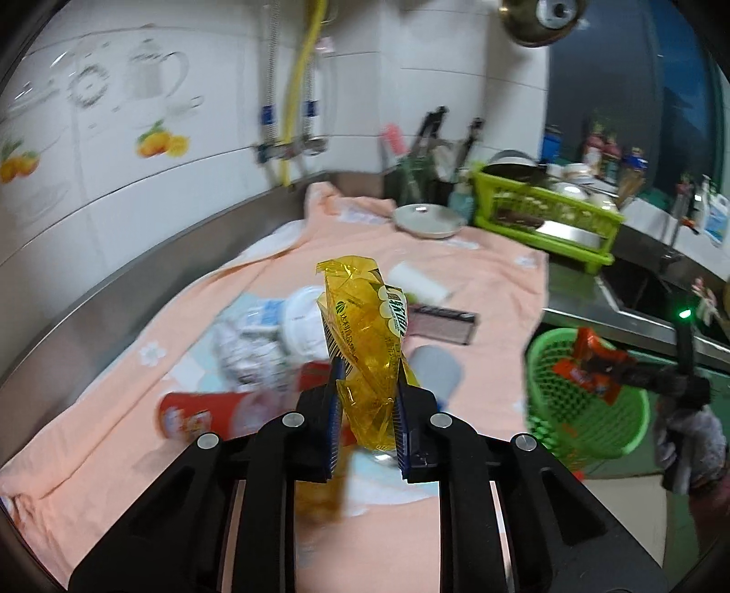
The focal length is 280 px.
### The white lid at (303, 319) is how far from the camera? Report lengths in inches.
11.4

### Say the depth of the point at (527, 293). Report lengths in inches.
18.4

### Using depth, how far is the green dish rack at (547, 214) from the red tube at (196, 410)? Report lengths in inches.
28.2

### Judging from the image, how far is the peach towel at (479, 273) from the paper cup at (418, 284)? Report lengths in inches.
7.8

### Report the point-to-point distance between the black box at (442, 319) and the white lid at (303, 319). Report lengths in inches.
6.6

